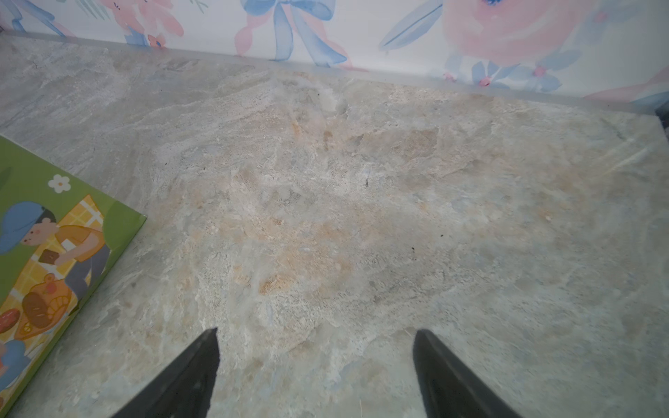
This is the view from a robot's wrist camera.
range to the point at (245, 150):
0.297 m
the point at (337, 54) vs the point at (267, 236) nearer:
The point at (267, 236)
the point at (235, 115) z-depth:
0.324 m
